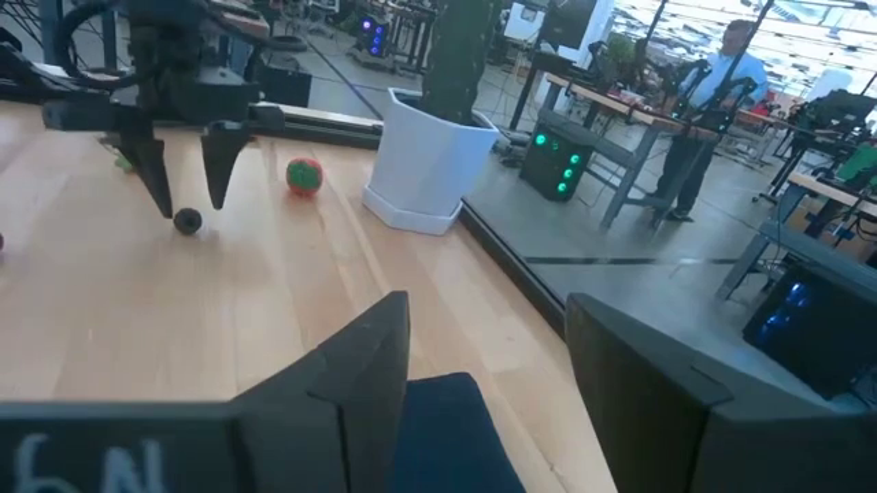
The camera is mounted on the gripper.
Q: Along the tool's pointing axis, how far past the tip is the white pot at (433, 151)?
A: About 39.9 centimetres.
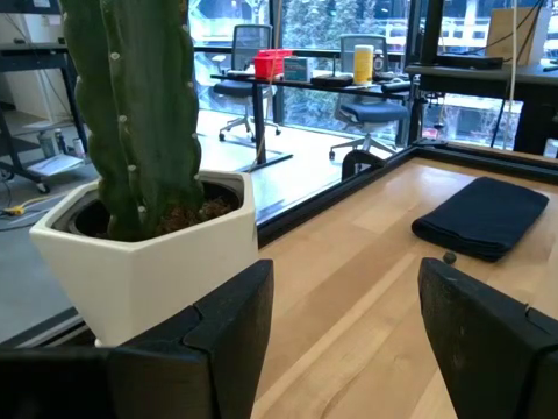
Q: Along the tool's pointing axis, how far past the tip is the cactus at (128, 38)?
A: About 11.7 centimetres.
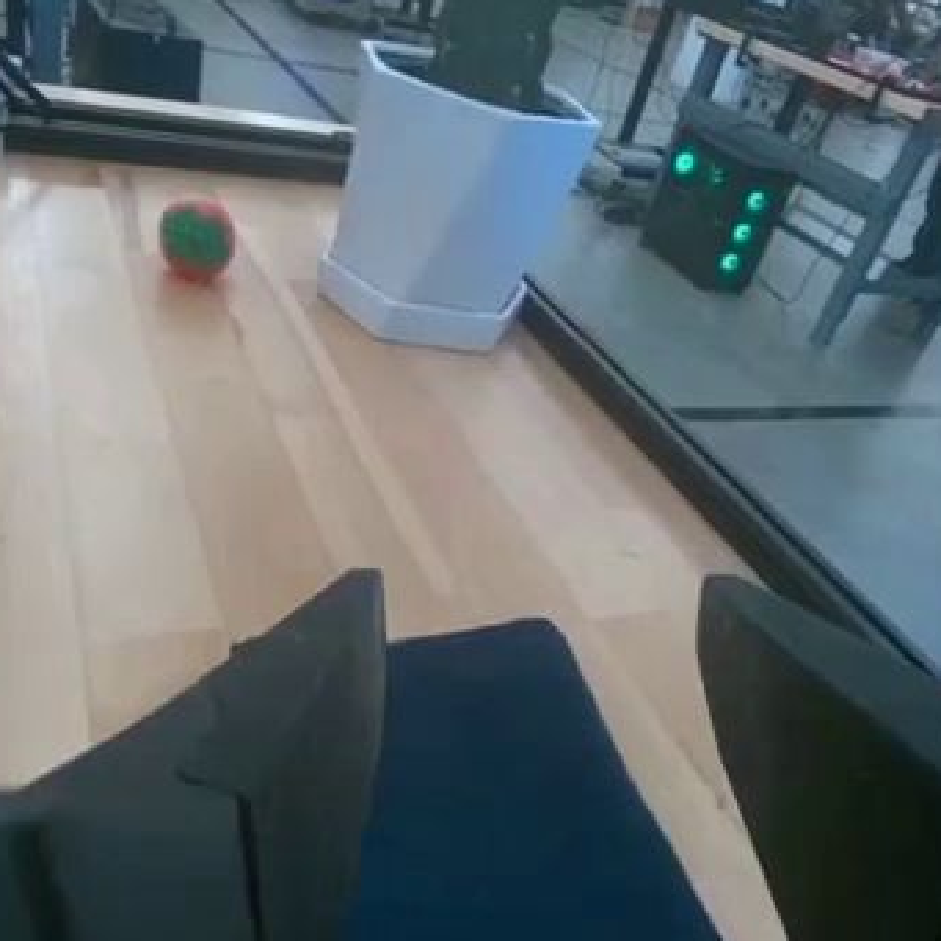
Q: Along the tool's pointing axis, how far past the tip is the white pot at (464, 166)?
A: About 39.9 centimetres.
